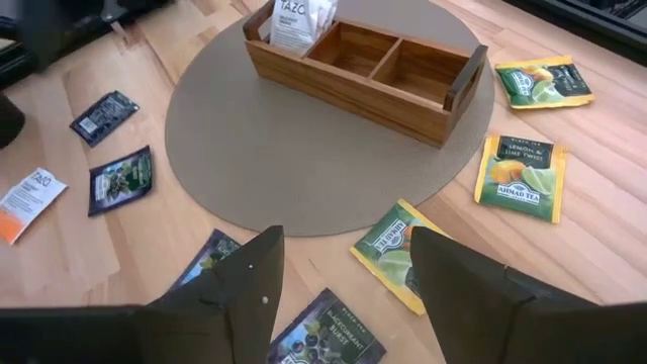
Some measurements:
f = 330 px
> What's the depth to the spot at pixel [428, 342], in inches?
9.3in
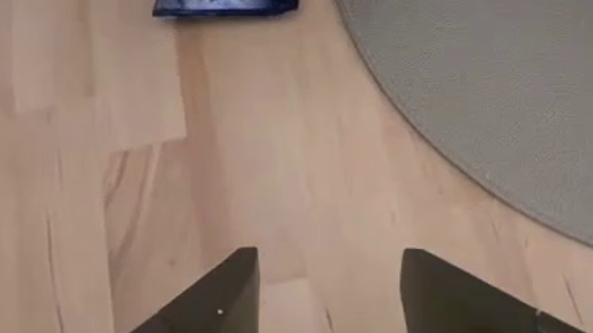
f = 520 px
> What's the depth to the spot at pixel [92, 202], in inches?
9.9in
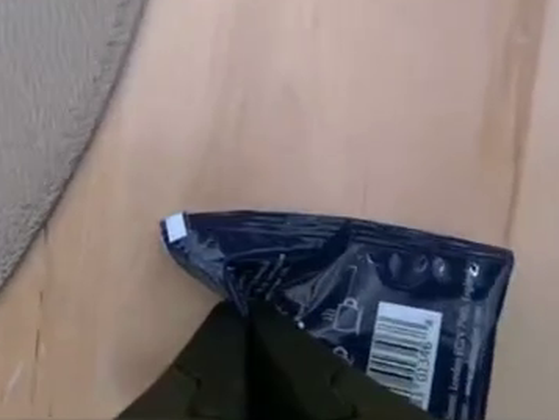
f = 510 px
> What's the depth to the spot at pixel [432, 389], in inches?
4.2in
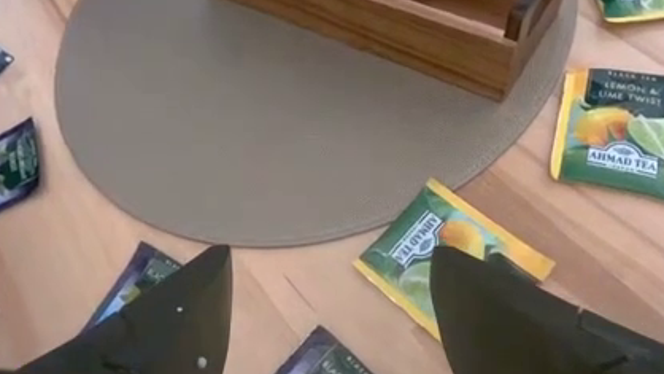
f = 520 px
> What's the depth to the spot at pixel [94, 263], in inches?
12.0in
